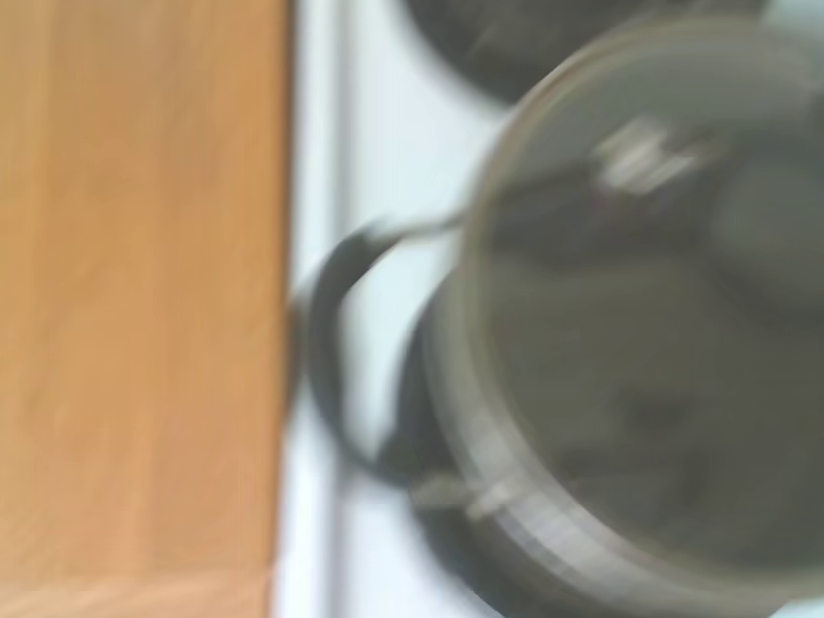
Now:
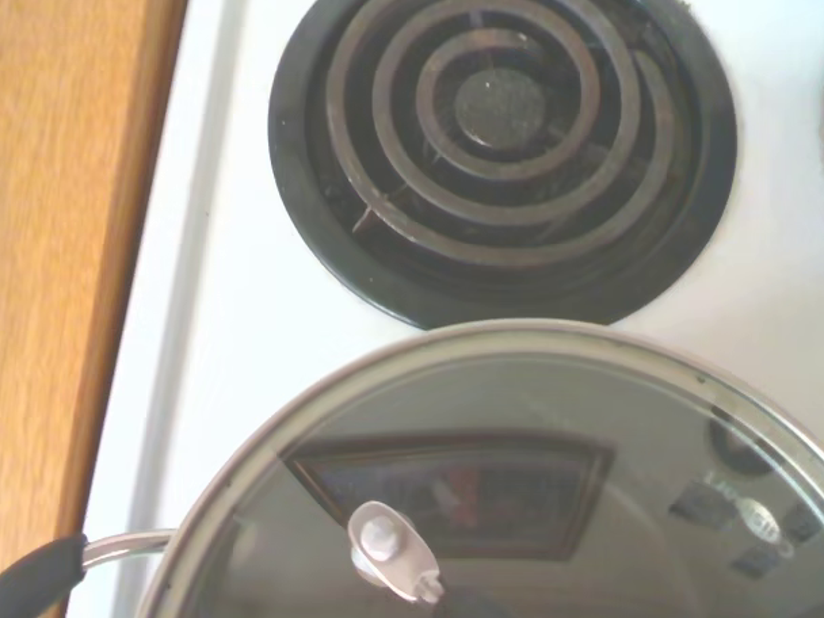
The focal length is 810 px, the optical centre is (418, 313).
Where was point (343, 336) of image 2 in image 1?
[466, 151]
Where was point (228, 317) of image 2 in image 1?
[372, 147]
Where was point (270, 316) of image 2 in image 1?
[405, 142]
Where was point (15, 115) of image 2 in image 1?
[170, 9]
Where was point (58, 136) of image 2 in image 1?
[209, 21]
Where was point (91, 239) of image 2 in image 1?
[252, 98]
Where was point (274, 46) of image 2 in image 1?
out of view
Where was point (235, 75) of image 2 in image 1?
out of view
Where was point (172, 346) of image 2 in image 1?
[333, 173]
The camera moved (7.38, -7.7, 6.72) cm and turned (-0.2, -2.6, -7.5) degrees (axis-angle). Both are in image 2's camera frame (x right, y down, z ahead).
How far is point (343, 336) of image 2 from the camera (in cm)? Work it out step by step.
Same point in image 1: (466, 151)
Lens distortion: small
With the camera's turn undone = (466, 151) rotated by (0.2, 2.6, 7.5) degrees = (524, 157)
Parallax in x = 524 - 343 = 181 px
Pixels from centre = 524 - 418 = 106 px
Depth = (focal length * move right - pixels from centre * move ahead) / parallax = (810 * 7.38 - 106 * 6.72) / 181 = (5977.8 - 712.32) / 181 = 5265.48 / 181 = 29.1 cm
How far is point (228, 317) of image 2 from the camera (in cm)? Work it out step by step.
Same point in image 1: (372, 147)
Lens distortion: small
With the camera's turn undone = (372, 147) rotated by (0.2, 2.6, 7.5) degrees = (431, 142)
Parallax in x = 431 - 228 = 203 px
Pixels from centre = 431 - 418 = 13 px
Depth = (focal length * move right - pixels from centre * move ahead) / parallax = (810 * 7.38 - 13 * 6.72) / 203 = (5977.8 - 87.36) / 203 = 5890.44 / 203 = 29.0 cm
